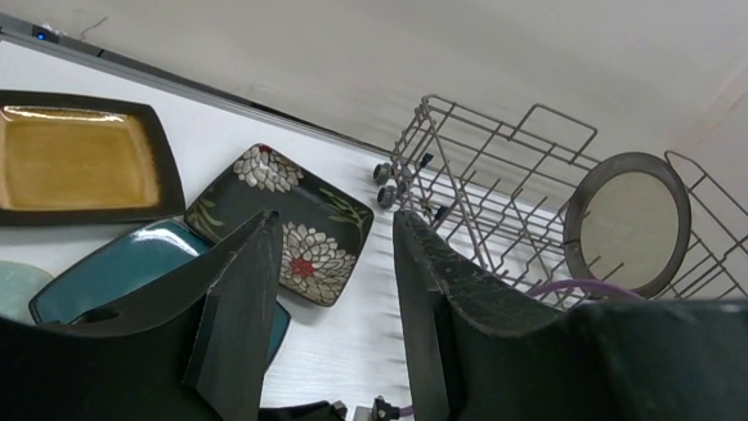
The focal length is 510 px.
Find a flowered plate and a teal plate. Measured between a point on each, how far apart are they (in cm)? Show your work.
Flowered plate: pixel (327, 225), depth ≈ 63.5 cm
Teal plate: pixel (138, 258), depth ≈ 46.2 cm
Gap across the image ≈ 16.5 cm
Depth gap = 63.5 - 46.2 = 17.3 cm
Straight-line distance = √(gap across the image² + depth gap²) = √(16.5² + 17.3²) = 23.9 cm
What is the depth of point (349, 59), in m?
0.776
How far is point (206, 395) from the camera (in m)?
0.076
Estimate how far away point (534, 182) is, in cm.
98.3
